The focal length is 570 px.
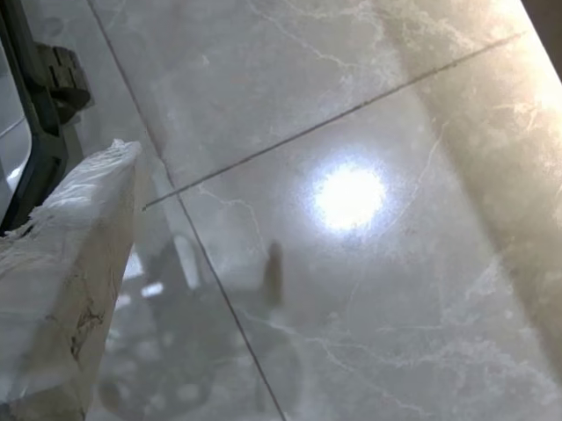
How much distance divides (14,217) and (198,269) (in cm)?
27.2

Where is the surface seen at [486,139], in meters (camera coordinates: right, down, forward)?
(0.273, -0.094, 0.737)

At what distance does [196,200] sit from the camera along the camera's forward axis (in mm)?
738

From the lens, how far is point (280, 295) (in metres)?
0.733

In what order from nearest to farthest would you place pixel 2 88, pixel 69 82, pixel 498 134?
pixel 2 88 → pixel 69 82 → pixel 498 134

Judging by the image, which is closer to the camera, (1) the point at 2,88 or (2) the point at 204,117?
(1) the point at 2,88

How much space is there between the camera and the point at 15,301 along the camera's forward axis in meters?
0.078

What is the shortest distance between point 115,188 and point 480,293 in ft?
2.297

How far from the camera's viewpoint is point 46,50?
640 millimetres

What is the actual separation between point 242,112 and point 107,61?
0.610 ft

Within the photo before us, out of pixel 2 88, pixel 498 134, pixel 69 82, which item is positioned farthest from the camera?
pixel 498 134

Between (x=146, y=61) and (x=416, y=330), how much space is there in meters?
0.495

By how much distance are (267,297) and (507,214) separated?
333 millimetres

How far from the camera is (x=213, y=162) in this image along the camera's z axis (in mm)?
740

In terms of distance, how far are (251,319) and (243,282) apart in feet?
0.159

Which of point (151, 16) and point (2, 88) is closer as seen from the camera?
point (2, 88)

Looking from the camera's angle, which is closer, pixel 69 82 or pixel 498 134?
pixel 69 82

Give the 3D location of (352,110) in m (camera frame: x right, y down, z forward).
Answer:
(0.093, -0.131, 0.740)

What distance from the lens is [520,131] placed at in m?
0.737

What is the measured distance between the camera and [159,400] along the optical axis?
0.732m

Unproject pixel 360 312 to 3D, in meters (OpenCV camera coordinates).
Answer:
(0.102, 0.132, 0.731)

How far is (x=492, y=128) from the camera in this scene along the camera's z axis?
2.420 feet

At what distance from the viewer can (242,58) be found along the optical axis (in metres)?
0.744
